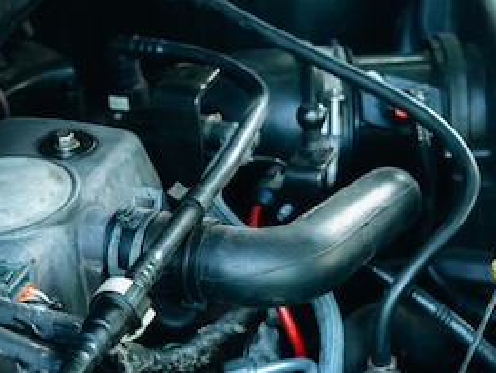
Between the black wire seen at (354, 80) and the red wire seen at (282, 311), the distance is 0.117 m.
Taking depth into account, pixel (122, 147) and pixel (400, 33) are 0.323 m apart.
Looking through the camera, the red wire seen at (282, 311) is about 0.882 m away.
